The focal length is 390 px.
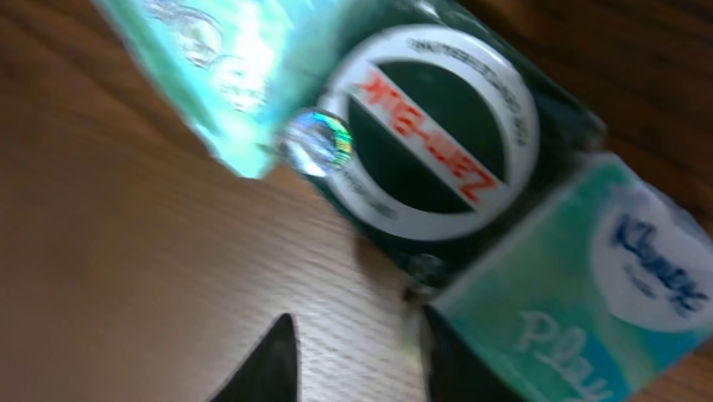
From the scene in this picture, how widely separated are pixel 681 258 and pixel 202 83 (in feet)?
0.41

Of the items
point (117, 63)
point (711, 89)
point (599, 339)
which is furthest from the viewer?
point (117, 63)

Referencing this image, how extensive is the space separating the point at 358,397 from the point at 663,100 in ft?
0.44

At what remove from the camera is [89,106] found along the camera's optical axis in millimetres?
140

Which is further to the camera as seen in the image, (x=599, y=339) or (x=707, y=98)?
(x=707, y=98)

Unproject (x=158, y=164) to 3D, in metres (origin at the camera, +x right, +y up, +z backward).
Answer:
(-0.072, 0.013, -0.138)

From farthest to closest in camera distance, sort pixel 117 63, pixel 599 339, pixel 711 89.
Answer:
pixel 117 63 > pixel 711 89 > pixel 599 339

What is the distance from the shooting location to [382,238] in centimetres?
10.5

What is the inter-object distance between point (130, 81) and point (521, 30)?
0.438ft

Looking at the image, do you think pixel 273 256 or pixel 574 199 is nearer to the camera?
pixel 574 199

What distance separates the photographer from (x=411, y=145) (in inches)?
4.05

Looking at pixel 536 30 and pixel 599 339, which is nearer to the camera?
pixel 599 339

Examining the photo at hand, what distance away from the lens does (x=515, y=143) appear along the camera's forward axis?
9.8cm

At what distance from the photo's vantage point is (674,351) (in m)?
0.09

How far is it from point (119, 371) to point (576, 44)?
0.20 metres

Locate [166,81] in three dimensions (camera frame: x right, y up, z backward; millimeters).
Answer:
(-53, 34, -106)

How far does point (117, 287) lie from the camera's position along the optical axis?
0.14m

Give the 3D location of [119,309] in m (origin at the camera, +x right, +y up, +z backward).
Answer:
(-0.091, -0.042, -0.145)

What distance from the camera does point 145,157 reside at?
13.8 cm

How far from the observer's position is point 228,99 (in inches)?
4.07

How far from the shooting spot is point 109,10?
0.10 m

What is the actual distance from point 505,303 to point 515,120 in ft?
0.15
